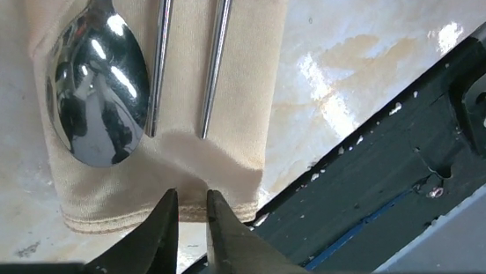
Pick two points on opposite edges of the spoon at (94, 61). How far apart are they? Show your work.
True size ~ 3.1 cm
Endpoints: (48, 73), (141, 51)
Apparent size = sqrt((141 - 48)**2 + (73 - 51)**2) = 96 px
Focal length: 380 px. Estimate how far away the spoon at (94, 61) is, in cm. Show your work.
Depth = focal length * true size / apparent size = 380 * 3.1 / 96 = 12.3 cm
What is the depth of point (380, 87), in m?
0.18
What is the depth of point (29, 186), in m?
0.15
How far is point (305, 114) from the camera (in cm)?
17.9
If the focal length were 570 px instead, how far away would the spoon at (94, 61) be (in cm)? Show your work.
Depth = focal length * true size / apparent size = 570 * 3.1 / 96 = 18.4 cm
